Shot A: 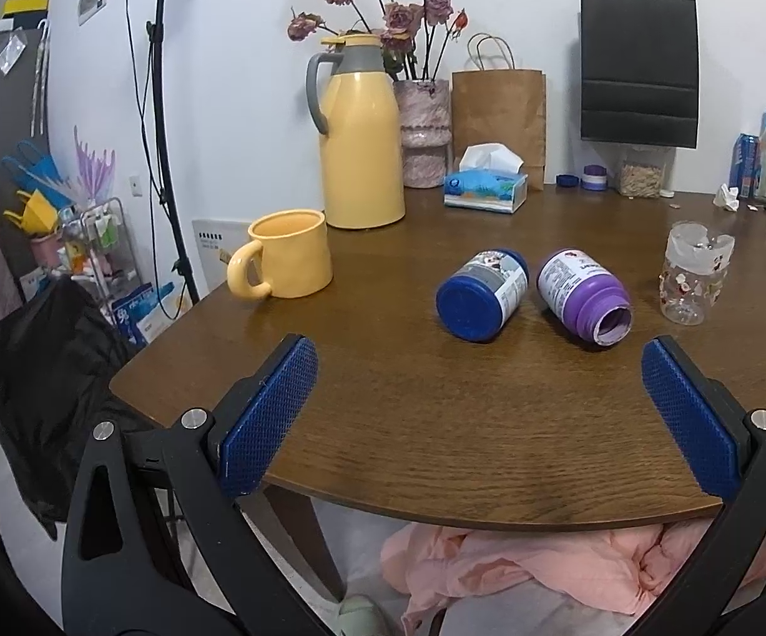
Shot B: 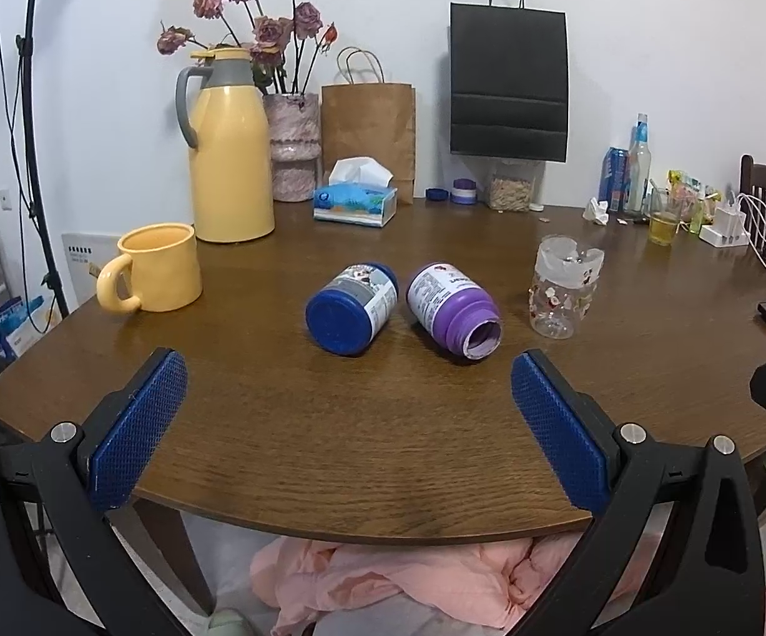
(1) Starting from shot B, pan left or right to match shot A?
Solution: left
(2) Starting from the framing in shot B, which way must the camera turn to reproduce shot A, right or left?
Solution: left
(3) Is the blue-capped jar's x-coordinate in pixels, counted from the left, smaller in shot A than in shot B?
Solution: no
